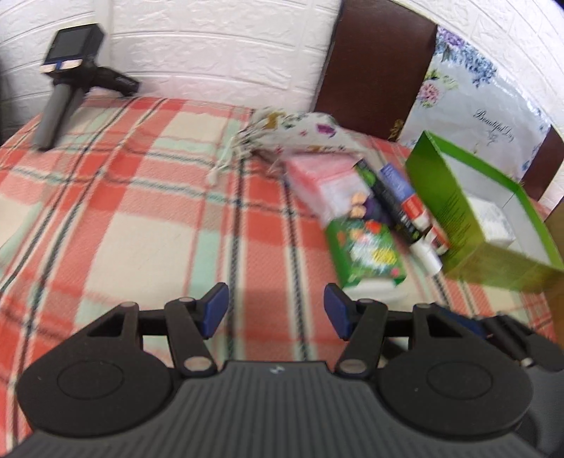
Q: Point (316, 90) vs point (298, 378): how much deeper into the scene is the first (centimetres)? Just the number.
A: 34.0
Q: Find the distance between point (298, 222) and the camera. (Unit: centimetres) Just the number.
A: 24.3
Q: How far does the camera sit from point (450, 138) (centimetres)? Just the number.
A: 43.0
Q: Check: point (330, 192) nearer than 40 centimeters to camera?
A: Yes.
